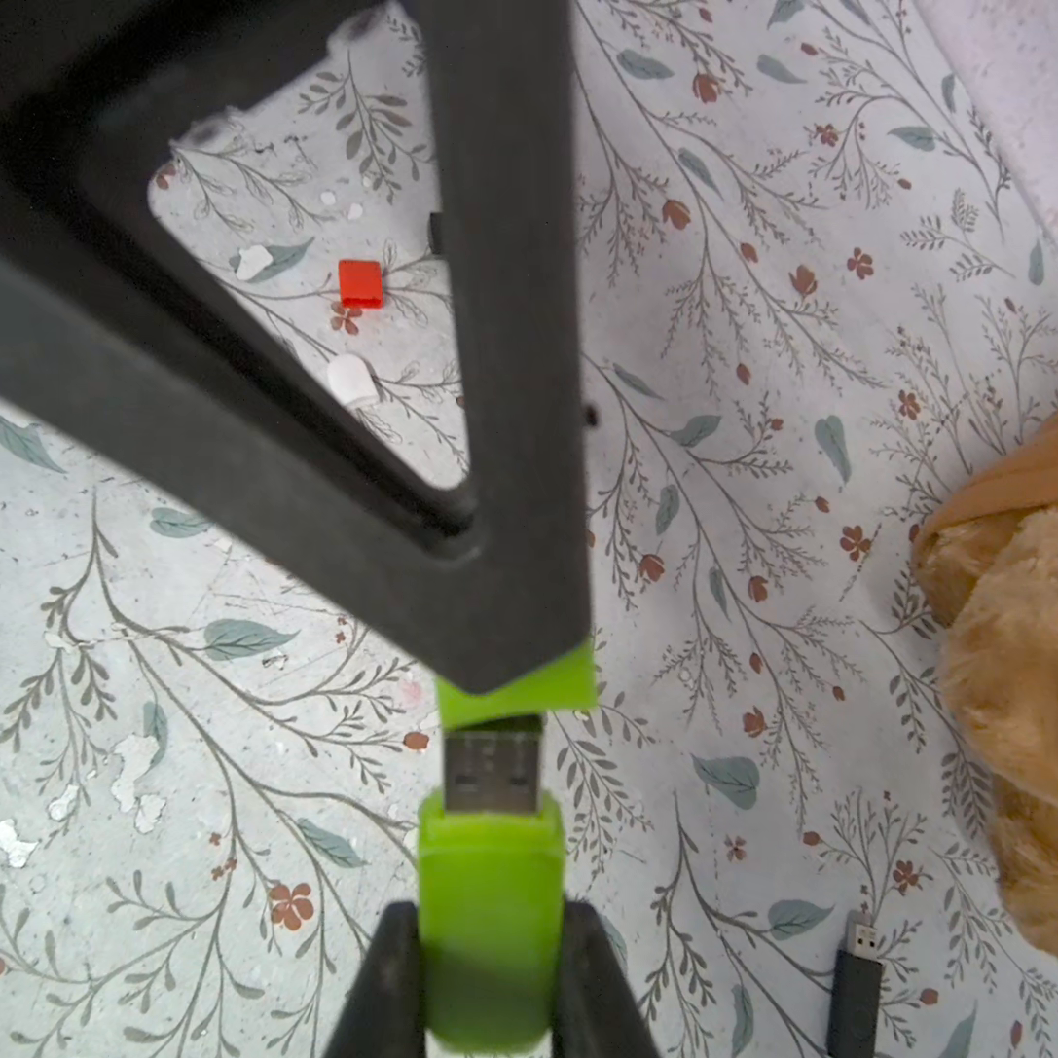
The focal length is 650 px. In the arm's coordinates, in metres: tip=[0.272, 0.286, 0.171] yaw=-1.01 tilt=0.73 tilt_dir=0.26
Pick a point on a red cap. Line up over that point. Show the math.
Red cap: pixel (360, 284)
Going straight down, the gripper lands at: (492, 944)
Gap right in the image: about -0.019 m
Gap up in the image: about 0.191 m
Image right, in the arm's axes = (cos(yaw), sin(yaw)) = (cos(-1.01), sin(-1.01)) = (0.532, -0.847)
Image up, in the arm's axes = (-sin(yaw), cos(yaw)) = (0.847, 0.532)
Move = gap right * image right + gap up * image up = -0.019 * (0.532, -0.847) + 0.191 * (0.847, 0.532) = (0.152, 0.118) m
Goal = tip + move = (0.272, 0.286) + (0.152, 0.118) = (0.424, 0.404) m
Distance to move = sqrt(0.152^2 + 0.118^2) = 0.192 m
Lined up before the move (within 0.02 m)? 0.192 >= 0.02, so no
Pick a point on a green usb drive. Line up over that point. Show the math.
Green usb drive: pixel (489, 910)
Going straight down, the gripper lands at: (492, 944)
Gap right in the image: about -0.004 m
Gap up in the image: about 0.007 m
Image right, in the arm's axes = (cos(yaw), sin(yaw)) = (cos(-1.01), sin(-1.01)) = (0.532, -0.847)
Image up, in the arm's axes = (-sin(yaw), cos(yaw)) = (0.847, 0.532)
Move = gap right * image right + gap up * image up = -0.004 * (0.532, -0.847) + 0.007 * (0.847, 0.532) = (0.004, 0.007) m
Goal = tip + move = (0.272, 0.286) + (0.004, 0.007) = (0.276, 0.293) m
Distance to move = sqrt(0.004^2 + 0.007^2) = 0.008 m
Lined up before the move (within 0.02 m)? 0.008 < 0.02, so yes
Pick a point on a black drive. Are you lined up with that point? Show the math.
Black drive: pixel (856, 995)
Going straight down, the gripper lands at: (492, 944)
Gap right in the image: about 0.195 m
Gap up in the image: about -0.069 m
Image right, in the arm's axes = (cos(yaw), sin(yaw)) = (cos(-1.01), sin(-1.01)) = (0.532, -0.847)
Image up, in the arm's axes = (-sin(yaw), cos(yaw)) = (0.847, 0.532)
Move = gap right * image right + gap up * image up = 0.195 * (0.532, -0.847) + (-0.069) * (0.847, 0.532) = (0.045, -0.202) m
Goal = tip + move = (0.272, 0.286) + (0.045, -0.202) = (0.317, 0.084) m
Distance to move = sqrt(0.045^2 + (-0.202)^2) = 0.207 m
Lined up (within 0.02 m)? 0.207 >= 0.02, so no
